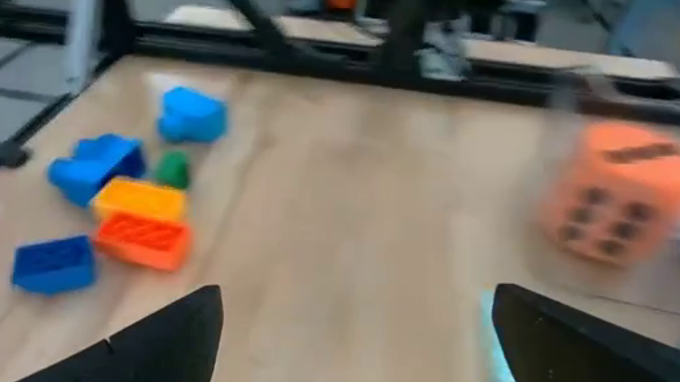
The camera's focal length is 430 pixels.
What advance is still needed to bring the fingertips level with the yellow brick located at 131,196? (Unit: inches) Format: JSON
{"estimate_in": 9.2}
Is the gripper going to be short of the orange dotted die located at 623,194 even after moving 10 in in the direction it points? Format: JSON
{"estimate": false}
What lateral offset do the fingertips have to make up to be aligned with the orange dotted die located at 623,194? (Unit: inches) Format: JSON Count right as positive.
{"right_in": 8.0}
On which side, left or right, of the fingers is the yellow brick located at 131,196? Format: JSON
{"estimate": "left"}
